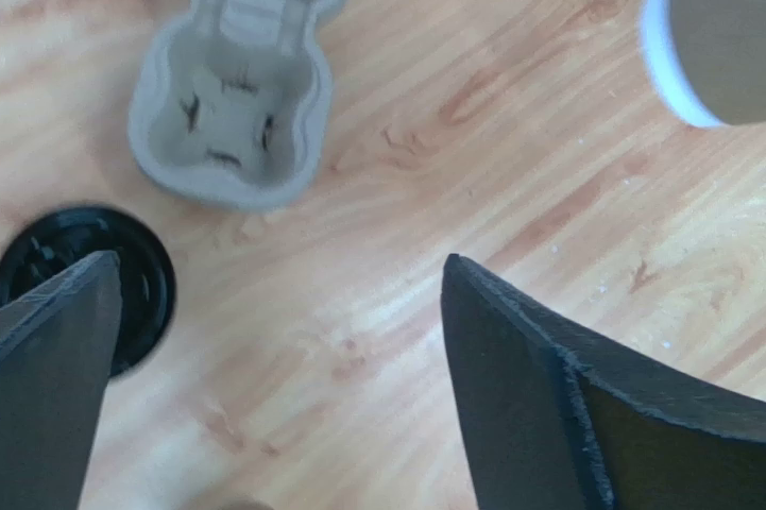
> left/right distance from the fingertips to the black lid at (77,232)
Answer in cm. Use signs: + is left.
10.4
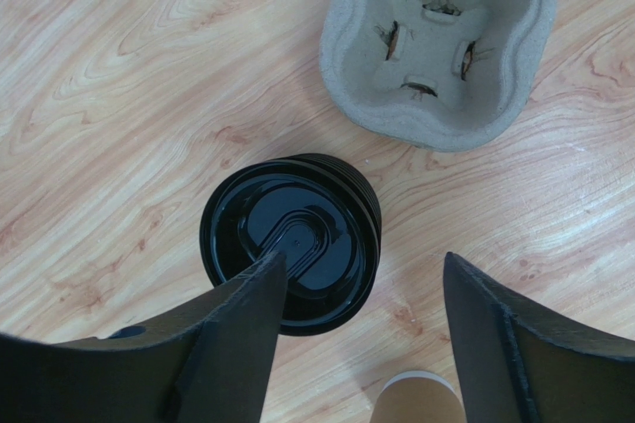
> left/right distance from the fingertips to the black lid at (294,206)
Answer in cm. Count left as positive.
3.7
